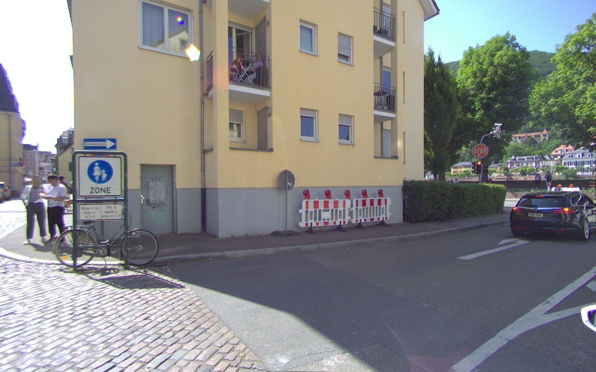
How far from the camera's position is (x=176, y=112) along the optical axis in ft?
29.8

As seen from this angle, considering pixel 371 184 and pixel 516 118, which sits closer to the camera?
pixel 371 184

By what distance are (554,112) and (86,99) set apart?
35.7 meters

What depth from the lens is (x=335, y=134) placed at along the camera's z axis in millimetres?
10733

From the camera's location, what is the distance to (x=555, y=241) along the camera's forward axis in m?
8.59

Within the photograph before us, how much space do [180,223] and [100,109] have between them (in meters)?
3.60

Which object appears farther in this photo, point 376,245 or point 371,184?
point 371,184

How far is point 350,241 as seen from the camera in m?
8.46

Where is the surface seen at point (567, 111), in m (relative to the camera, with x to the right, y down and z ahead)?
(23.90, -6.60, 27.29)

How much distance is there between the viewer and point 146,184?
8972mm

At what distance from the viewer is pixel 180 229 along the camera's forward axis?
30.1 feet

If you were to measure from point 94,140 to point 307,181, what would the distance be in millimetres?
6030

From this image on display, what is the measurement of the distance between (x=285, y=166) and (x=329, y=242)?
282 centimetres

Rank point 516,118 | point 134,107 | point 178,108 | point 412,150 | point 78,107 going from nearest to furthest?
point 78,107 → point 134,107 → point 178,108 → point 412,150 → point 516,118

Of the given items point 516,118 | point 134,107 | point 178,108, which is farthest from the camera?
point 516,118

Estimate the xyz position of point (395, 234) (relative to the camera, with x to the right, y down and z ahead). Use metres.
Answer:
(2.97, 1.37, 9.50)

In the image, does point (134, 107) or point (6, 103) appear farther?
point (6, 103)

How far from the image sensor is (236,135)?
1065cm

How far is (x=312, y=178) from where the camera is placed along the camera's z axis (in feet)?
33.6

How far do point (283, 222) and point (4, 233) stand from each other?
8440 mm

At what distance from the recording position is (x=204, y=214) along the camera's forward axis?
942 centimetres

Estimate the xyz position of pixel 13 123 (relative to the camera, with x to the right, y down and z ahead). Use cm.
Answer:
(-3297, -714, 3509)

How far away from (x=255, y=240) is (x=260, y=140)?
3.52 meters
